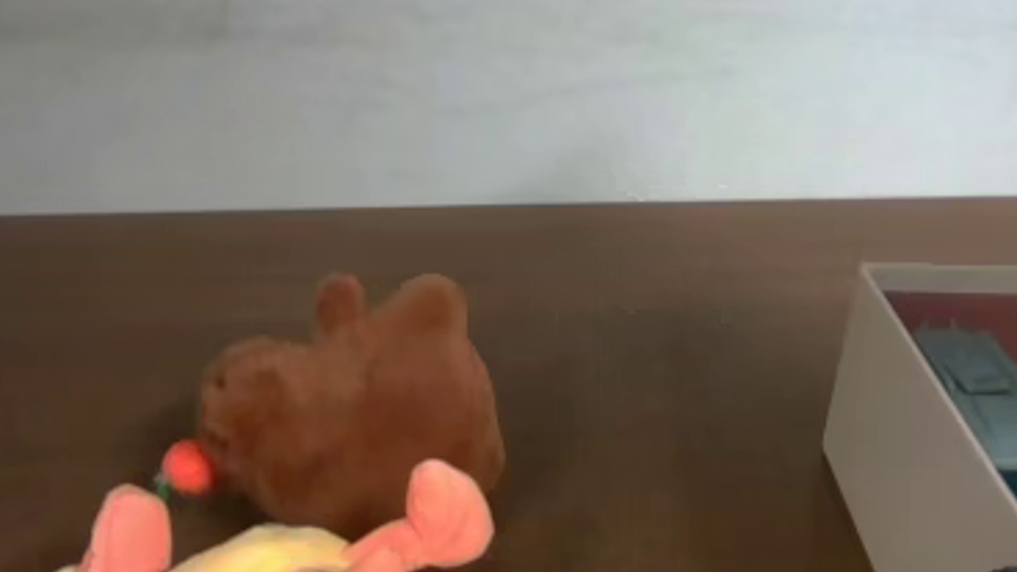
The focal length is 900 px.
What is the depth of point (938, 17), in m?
0.595
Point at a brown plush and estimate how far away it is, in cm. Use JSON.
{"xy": [338, 410], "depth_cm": 32.4}
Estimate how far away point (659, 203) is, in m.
0.638
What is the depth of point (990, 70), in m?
0.616
